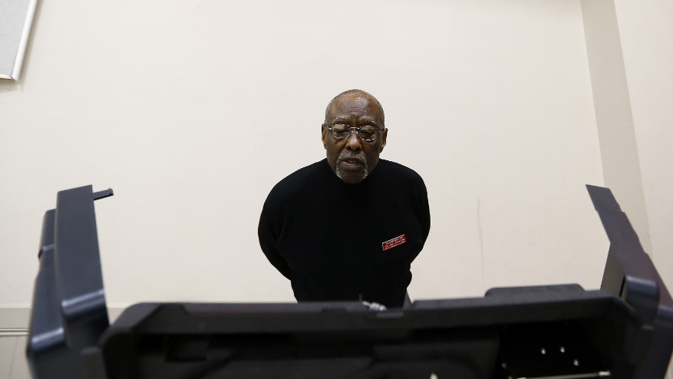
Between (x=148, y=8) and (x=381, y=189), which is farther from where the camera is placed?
(x=148, y=8)

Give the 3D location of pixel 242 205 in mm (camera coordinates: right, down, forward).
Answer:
(-458, 77, 2140)

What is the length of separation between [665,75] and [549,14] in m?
0.72

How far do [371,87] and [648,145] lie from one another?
1.47m

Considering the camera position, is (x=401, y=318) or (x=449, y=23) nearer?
(x=401, y=318)

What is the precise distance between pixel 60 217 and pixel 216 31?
191 centimetres

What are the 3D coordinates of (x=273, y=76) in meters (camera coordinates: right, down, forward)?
(-0.32, -0.58, 2.27)

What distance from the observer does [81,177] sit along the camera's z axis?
2042mm

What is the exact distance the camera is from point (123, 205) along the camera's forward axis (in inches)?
81.3

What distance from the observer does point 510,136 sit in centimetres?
243

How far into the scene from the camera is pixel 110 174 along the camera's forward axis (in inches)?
81.4

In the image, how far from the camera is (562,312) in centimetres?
47

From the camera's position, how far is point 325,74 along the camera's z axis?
232 cm

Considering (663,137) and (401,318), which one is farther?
(663,137)

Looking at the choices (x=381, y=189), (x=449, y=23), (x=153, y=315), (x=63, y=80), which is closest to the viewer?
(x=153, y=315)

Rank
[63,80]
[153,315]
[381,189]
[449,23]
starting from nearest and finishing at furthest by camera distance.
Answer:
1. [153,315]
2. [381,189]
3. [63,80]
4. [449,23]

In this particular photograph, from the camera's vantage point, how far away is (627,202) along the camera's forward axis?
90.3 inches

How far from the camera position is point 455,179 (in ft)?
7.67

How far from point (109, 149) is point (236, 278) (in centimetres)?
85

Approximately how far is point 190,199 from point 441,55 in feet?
5.12

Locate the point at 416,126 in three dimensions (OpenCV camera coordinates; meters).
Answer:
(0.43, -0.34, 2.35)

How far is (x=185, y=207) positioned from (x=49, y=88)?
832 mm

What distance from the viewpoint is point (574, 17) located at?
2662mm
